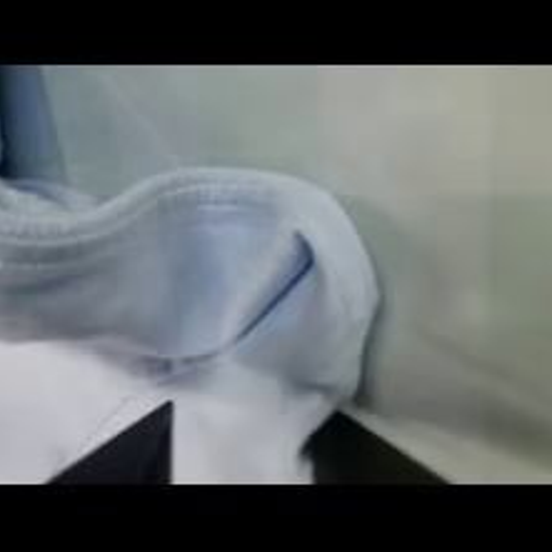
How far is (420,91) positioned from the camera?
117 mm

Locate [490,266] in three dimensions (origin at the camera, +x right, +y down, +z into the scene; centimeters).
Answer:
(4.4, -0.2, 12.1)

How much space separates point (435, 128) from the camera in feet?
0.385

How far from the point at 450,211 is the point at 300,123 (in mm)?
42

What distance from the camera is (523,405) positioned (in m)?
0.131

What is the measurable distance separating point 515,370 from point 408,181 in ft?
0.157

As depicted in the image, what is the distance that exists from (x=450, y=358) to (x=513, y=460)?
28 millimetres

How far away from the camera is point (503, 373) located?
0.131m

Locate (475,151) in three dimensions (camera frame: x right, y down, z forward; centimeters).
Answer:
(3.8, -2.4, 11.5)

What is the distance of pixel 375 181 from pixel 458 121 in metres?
0.021

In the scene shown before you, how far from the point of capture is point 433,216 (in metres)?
0.124

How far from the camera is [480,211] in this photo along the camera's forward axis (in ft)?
0.387

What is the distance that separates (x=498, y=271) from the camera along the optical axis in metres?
0.121

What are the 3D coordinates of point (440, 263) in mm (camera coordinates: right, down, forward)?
(36, -3, 128)

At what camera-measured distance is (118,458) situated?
14.0 cm

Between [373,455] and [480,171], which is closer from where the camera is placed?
[480,171]

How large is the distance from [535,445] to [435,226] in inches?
2.21

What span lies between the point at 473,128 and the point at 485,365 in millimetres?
53

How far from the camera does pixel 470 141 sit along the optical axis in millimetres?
115

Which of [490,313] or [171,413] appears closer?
[490,313]

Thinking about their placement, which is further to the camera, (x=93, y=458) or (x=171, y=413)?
(x=171, y=413)
